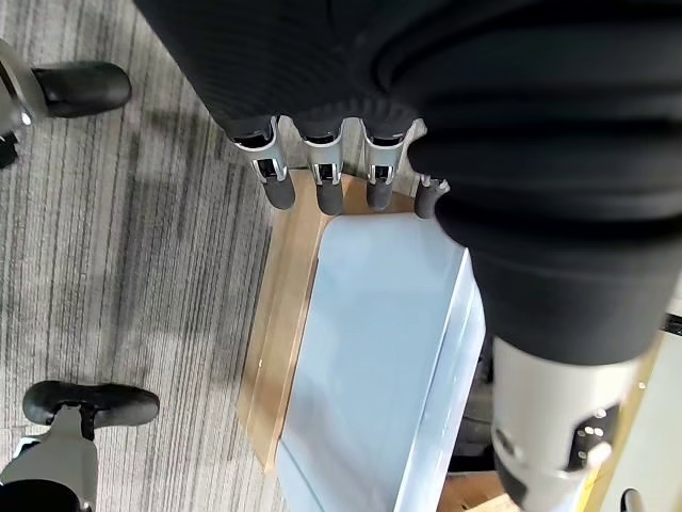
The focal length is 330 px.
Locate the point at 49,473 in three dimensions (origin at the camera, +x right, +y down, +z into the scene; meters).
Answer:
(-0.279, 0.184, 0.307)

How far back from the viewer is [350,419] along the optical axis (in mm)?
377

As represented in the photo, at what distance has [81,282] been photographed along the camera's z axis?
0.506m

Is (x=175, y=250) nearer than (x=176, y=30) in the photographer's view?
No

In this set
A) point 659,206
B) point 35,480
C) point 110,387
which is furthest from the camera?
point 110,387

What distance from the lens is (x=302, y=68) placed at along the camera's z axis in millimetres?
67

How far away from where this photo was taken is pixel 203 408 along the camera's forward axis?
63.8 cm

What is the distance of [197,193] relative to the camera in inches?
22.03

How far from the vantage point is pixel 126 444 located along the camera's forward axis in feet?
1.900

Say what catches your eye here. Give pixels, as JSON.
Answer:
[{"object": "wooden board", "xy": [281, 309]}, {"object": "box wall", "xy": [372, 353]}]

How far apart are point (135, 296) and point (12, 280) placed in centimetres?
15.2

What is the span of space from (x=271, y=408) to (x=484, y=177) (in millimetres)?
554

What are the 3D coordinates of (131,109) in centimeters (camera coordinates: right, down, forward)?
(-32.2, -24.7, 49.4)

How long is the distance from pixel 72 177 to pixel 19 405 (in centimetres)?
35.1

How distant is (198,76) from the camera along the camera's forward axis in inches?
2.87

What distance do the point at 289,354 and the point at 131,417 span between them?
0.293 meters

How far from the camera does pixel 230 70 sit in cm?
6.9
